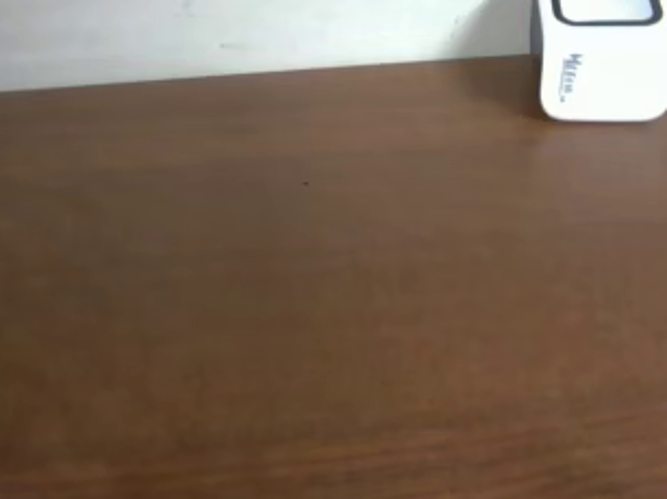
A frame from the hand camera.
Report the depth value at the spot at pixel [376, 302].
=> 36.3 cm
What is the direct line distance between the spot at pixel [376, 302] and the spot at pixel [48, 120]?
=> 33.3 cm
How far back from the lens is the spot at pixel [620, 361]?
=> 32.6 cm
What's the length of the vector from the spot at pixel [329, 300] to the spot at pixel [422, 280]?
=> 5.1 cm
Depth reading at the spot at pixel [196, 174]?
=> 47.0 cm
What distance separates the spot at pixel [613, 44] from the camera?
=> 47.4 cm
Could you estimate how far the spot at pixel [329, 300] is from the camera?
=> 36.5 cm
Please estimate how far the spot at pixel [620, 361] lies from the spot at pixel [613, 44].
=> 24.8 cm
